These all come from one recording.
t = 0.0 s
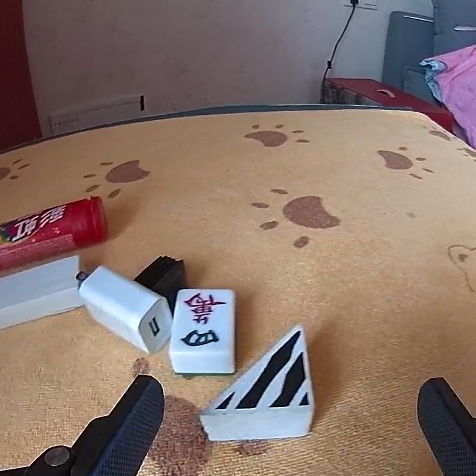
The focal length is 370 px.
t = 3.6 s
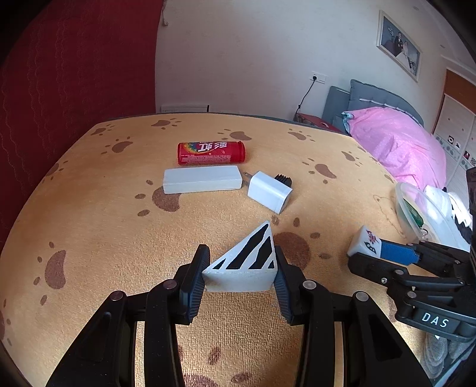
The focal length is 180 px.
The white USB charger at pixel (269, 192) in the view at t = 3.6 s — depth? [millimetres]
About 186 millimeters
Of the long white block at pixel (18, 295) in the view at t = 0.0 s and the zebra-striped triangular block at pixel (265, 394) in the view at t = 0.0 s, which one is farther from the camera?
The long white block
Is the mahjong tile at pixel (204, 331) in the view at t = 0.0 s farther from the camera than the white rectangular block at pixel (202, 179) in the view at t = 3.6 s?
No
